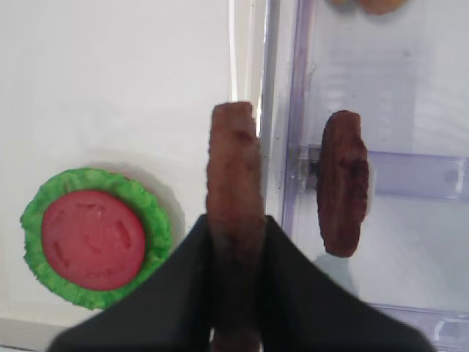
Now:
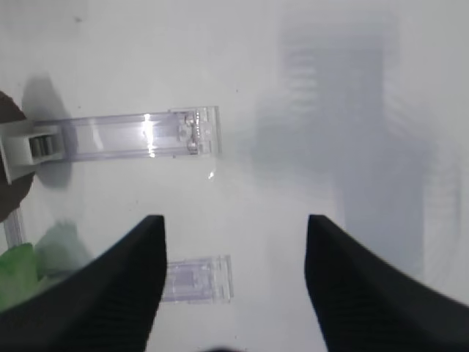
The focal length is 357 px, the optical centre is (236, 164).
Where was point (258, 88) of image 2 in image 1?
out of view
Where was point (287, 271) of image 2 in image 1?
out of view
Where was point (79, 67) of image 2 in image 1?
[397, 102]
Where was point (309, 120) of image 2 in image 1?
out of view
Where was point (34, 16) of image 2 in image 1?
[366, 49]
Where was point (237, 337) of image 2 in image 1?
out of view
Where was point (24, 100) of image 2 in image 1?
hidden
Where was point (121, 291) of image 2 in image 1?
on the gripper
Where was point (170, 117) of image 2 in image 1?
out of view
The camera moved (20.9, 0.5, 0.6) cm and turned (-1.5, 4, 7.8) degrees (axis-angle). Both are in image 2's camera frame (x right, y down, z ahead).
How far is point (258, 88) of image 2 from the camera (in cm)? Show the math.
Same point in image 1: out of view, so can't triangulate
Depth ≈ 27.0 cm
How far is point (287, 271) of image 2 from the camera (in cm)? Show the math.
Same point in image 1: out of view, so can't triangulate
Depth ≈ 29.9 cm
